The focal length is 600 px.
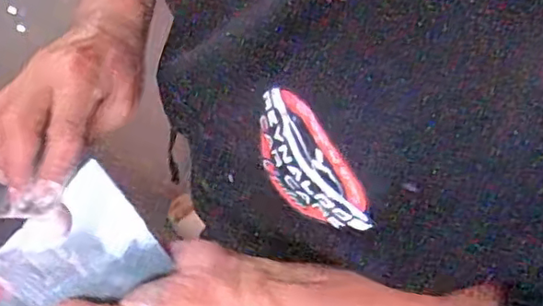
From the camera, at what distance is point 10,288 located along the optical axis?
0.345 metres

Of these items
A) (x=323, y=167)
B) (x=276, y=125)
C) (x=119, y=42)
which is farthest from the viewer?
(x=119, y=42)

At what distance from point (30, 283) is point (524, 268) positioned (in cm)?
27.3

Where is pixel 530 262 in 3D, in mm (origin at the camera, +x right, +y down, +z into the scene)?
(124, 53, 306)

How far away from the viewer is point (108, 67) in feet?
1.268

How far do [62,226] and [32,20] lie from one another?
1861mm

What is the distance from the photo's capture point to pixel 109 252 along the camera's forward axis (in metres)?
0.358

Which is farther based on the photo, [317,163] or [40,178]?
[40,178]

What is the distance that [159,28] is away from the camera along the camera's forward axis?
44.4 centimetres

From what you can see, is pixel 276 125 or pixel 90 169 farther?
pixel 90 169

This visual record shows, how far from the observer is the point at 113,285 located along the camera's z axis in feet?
1.170

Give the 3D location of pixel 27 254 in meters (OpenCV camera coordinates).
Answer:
(-0.148, 0.062, 0.348)

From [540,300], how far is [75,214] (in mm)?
255

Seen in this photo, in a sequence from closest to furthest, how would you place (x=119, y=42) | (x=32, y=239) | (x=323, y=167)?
(x=323, y=167), (x=32, y=239), (x=119, y=42)

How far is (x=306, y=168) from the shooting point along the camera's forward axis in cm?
28.9

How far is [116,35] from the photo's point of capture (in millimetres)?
403

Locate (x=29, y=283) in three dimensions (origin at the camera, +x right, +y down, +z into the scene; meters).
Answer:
(-0.147, 0.080, 0.349)

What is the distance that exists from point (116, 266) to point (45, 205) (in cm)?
5.7

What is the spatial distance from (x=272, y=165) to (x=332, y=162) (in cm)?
6.0

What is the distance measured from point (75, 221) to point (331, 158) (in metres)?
0.175

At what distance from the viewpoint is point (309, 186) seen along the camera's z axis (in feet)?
0.984

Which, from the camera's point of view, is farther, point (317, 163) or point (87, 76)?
point (87, 76)

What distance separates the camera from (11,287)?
34.5 centimetres
